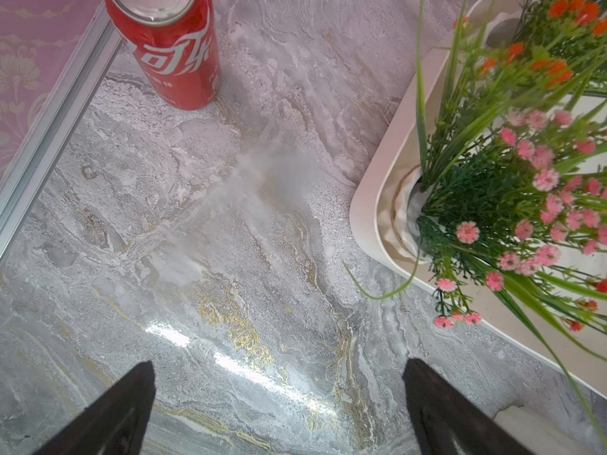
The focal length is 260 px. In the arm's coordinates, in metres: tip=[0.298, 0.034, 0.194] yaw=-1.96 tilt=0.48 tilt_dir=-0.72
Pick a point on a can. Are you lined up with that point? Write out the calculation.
Can: at (178, 60)
Where the gripper would land: (252, 274)
Gap right in the picture ≈ -0.053 m
Gap up in the picture ≈ 0.153 m
Picture right, in the arm's axes = (cos(yaw), sin(yaw)) = (cos(-1.96), sin(-1.96)) = (-0.379, -0.925)
Picture up, in the arm's axes = (-sin(yaw), cos(yaw)) = (0.925, -0.379)
Move = gap right * picture right + gap up * picture up = -0.053 * (-0.379, -0.925) + 0.153 * (0.925, -0.379) = (0.162, -0.009) m
New position = tip + move = (0.298, 0.034) + (0.162, -0.009) = (0.460, 0.025) m
Length of the move = sqrt(0.162^2 + (-0.009)^2) = 0.162 m
Lined up (within 0.02 m)? 0.162 >= 0.02, so no
